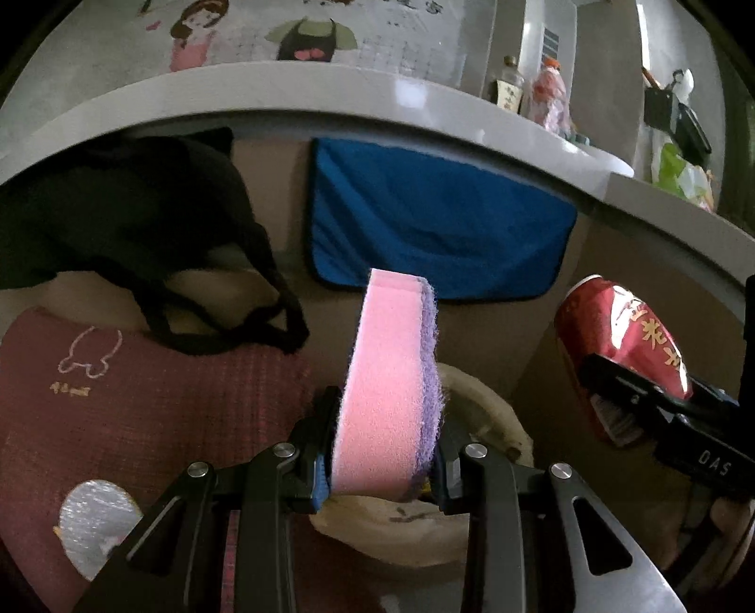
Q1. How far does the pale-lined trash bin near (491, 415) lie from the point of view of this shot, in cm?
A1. Somewhere near 33.4 centimetres.

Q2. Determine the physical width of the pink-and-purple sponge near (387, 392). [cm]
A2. It's about 3.1 centimetres across.

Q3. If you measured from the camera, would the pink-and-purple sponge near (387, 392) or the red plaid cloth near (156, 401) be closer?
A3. That would be the pink-and-purple sponge.

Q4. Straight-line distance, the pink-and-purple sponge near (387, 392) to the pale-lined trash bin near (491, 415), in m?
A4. Approximately 0.302 metres.

